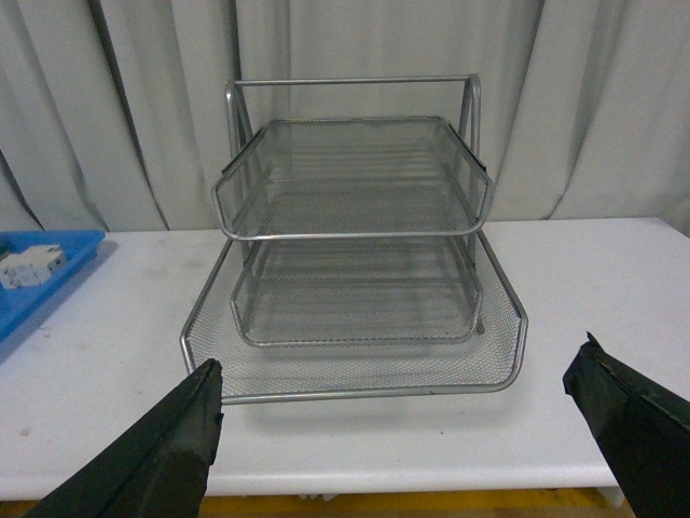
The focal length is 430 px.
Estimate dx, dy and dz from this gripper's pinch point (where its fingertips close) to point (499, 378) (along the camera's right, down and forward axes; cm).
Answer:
(10.7, 6.3, 21.9)

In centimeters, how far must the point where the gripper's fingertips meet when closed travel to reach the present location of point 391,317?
43.3

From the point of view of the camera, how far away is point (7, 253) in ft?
2.292

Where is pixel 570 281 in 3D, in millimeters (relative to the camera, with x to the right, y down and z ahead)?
(312, 23, 591)

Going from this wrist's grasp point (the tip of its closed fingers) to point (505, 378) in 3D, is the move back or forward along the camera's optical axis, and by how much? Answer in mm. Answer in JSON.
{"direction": "forward", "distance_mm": 217}

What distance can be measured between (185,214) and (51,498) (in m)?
0.710

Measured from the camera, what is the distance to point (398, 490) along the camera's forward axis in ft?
1.165

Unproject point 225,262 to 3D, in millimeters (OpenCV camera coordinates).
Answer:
(-121, -1, 435)

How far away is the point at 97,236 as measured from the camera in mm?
686

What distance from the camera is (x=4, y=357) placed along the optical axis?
1.615ft

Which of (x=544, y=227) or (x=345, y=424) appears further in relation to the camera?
(x=544, y=227)

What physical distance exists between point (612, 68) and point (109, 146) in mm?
735

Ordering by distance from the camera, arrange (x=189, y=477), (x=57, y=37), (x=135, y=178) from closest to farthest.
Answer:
(x=189, y=477) < (x=57, y=37) < (x=135, y=178)

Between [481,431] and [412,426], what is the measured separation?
0.063m

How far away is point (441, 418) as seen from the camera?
40.2cm

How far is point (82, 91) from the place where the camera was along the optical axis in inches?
23.60

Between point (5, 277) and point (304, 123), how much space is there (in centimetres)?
48.2

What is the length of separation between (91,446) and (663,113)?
0.831 metres

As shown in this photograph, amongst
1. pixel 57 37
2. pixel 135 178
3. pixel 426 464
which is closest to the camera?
pixel 426 464

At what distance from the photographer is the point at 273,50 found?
0.582 m

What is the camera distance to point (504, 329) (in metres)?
0.342

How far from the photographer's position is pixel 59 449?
38.6cm

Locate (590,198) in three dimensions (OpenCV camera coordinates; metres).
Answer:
(0.403, -0.109, 0.702)

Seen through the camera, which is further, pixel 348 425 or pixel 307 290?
pixel 307 290

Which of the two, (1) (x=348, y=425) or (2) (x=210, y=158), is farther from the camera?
(2) (x=210, y=158)

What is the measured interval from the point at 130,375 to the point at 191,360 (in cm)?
18.2

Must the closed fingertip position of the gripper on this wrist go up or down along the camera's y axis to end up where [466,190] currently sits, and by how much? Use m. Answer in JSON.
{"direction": "up", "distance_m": 0.106}
